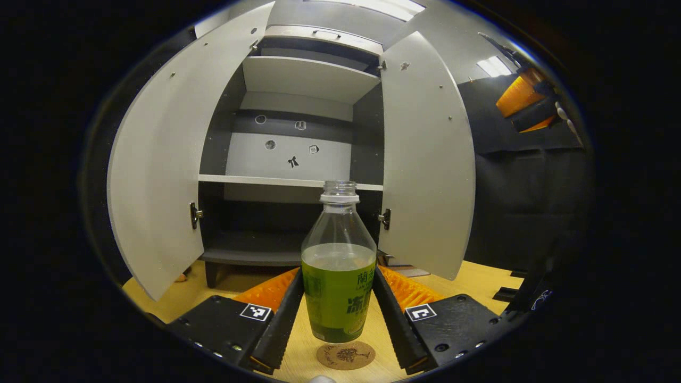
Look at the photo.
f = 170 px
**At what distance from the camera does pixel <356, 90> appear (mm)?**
553 mm

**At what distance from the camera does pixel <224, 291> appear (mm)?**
319 mm

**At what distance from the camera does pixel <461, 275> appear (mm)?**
427 mm

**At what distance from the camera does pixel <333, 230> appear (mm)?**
116 mm

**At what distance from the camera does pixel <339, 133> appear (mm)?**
669 mm

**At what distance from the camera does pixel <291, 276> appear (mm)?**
122 mm

